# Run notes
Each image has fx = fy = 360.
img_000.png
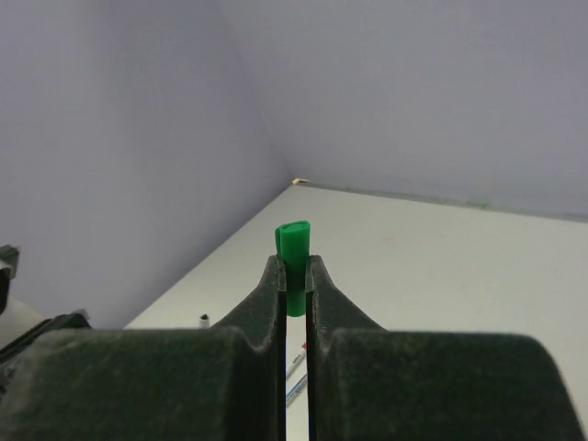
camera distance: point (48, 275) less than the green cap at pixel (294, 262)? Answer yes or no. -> no
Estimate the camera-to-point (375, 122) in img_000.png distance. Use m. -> 0.696
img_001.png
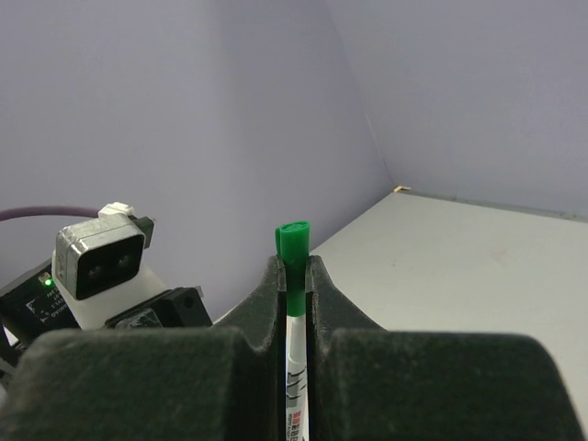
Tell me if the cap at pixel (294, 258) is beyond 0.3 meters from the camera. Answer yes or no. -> no
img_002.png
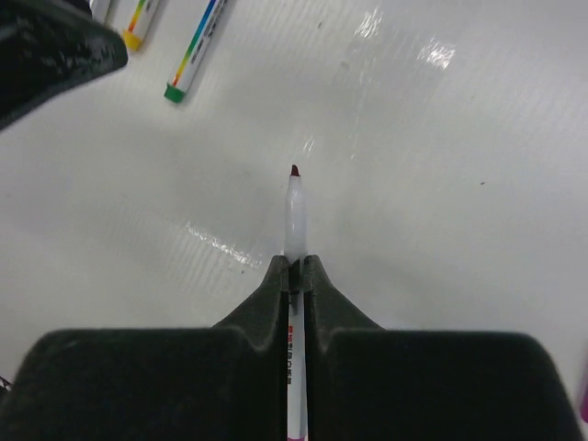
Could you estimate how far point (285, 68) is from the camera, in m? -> 0.186
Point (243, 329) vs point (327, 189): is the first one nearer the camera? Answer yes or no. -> yes
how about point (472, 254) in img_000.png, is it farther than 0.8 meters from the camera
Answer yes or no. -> no
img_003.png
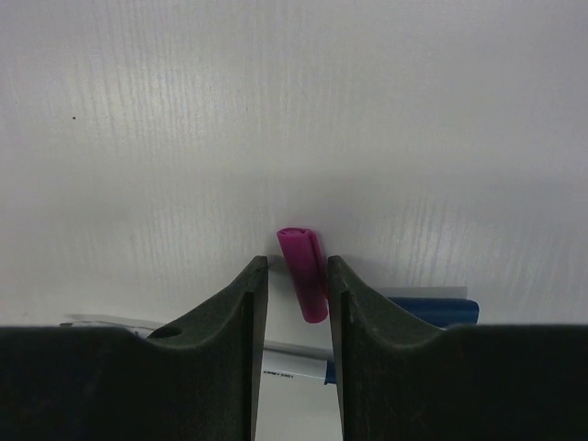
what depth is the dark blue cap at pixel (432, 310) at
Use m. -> 0.146
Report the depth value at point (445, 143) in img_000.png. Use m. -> 0.624
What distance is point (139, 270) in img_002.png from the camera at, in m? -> 0.219
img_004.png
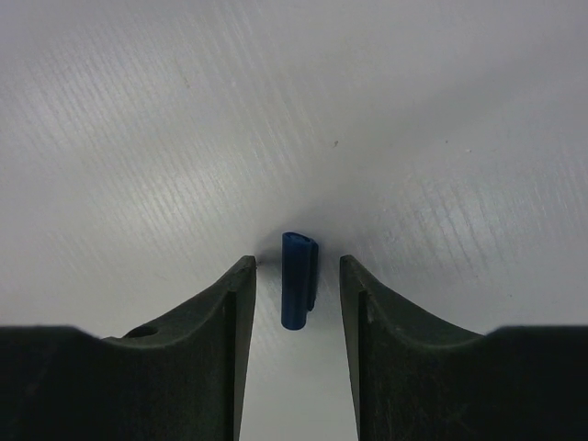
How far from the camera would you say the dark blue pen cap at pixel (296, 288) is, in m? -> 0.149
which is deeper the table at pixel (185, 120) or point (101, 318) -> point (101, 318)
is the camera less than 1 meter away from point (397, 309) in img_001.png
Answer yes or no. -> yes
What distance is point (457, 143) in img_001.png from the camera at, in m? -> 0.710
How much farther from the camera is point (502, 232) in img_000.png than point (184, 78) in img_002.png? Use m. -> 0.361
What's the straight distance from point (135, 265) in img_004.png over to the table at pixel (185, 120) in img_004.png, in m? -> 0.068
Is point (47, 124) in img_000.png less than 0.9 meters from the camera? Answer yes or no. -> yes
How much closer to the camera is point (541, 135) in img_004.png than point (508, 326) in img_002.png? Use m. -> 0.050
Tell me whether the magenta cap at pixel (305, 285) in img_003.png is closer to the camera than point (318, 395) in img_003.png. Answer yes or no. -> yes
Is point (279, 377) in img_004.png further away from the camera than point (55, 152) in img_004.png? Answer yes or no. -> yes
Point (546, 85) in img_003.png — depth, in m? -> 0.121
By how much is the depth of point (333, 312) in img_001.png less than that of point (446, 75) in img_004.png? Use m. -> 0.039
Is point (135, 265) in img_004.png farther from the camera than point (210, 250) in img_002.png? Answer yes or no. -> no
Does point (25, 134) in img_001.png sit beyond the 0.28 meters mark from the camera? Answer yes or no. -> yes
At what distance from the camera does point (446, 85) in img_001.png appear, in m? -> 0.657
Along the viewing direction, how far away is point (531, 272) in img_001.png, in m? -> 0.514
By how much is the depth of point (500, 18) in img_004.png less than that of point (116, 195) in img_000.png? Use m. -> 0.587
